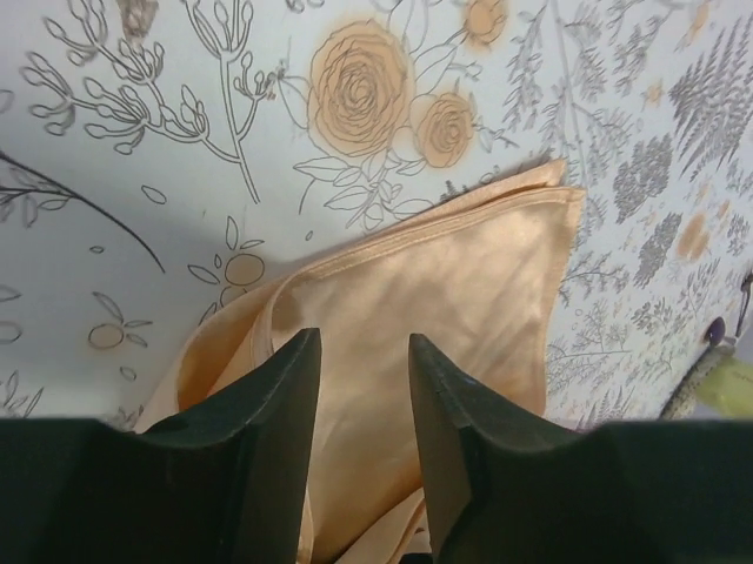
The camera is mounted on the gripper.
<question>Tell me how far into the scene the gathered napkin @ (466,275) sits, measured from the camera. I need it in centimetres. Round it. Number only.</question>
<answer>21</answer>
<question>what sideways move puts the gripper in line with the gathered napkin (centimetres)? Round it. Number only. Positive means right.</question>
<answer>+5</answer>
